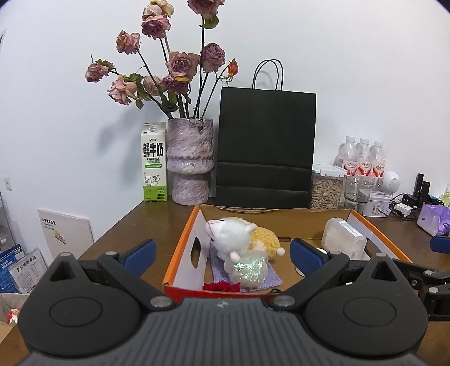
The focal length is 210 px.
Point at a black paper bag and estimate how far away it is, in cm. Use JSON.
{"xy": [266, 129], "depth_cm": 52.0}
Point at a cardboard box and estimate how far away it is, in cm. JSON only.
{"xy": [189, 267], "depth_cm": 26.2}
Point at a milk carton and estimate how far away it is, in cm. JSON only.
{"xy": [152, 136], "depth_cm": 56.2}
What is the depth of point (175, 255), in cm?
23.9
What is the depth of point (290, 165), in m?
0.533
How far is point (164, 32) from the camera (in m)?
0.355
